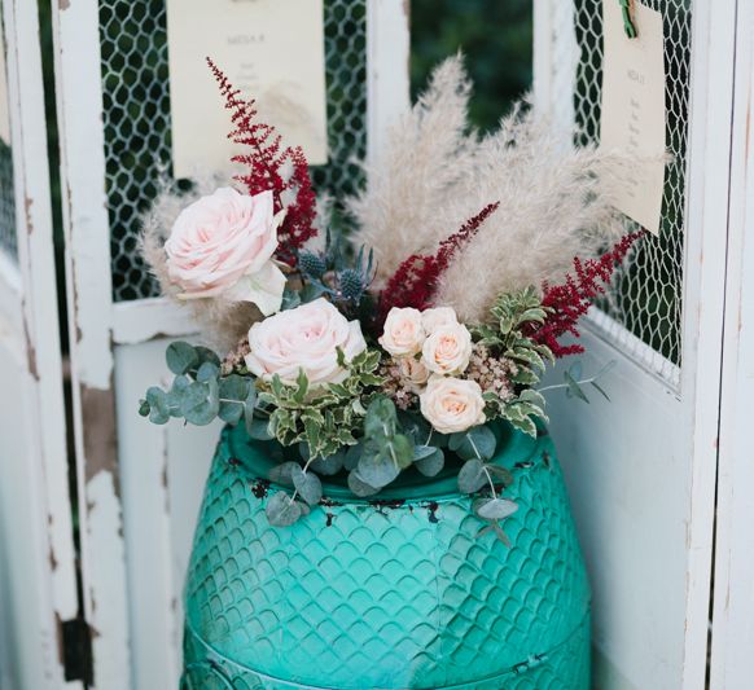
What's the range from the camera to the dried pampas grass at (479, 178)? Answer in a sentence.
The dried pampas grass at (479, 178) is at a depth of 155 cm.
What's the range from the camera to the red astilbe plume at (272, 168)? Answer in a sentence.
The red astilbe plume at (272, 168) is at a depth of 150 cm.
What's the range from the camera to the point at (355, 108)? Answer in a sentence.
The point at (355, 108) is at a depth of 177 cm.
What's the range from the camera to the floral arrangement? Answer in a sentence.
The floral arrangement is at a depth of 154 cm.
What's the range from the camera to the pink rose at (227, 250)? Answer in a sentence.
The pink rose at (227, 250) is at a depth of 144 cm.
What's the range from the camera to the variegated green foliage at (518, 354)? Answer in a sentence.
The variegated green foliage at (518, 354) is at a depth of 148 cm.
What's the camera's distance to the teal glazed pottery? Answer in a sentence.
The camera depth at the teal glazed pottery is 144 cm.
